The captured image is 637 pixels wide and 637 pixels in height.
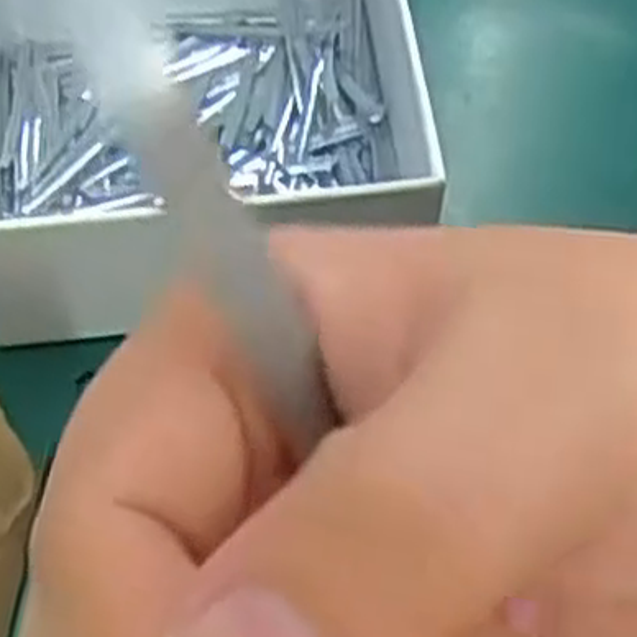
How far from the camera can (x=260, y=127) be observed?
310mm

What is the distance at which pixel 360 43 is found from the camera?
32.7 cm

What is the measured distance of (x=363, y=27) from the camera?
330 millimetres

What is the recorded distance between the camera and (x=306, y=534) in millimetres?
102

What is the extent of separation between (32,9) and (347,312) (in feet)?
0.70

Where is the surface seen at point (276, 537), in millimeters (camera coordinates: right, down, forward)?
(-4, 19, 104)

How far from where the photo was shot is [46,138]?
31.1 centimetres

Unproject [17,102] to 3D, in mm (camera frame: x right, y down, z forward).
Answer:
(-78, -55, 317)

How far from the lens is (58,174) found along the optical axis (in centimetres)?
30.5

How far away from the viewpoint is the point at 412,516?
100mm

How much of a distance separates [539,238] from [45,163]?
0.18 m

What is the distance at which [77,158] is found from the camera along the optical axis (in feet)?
1.01

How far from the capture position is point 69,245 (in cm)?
25.5

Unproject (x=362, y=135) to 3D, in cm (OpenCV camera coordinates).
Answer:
(1.1, -4.5, 30.9)

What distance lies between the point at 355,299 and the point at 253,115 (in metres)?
0.18
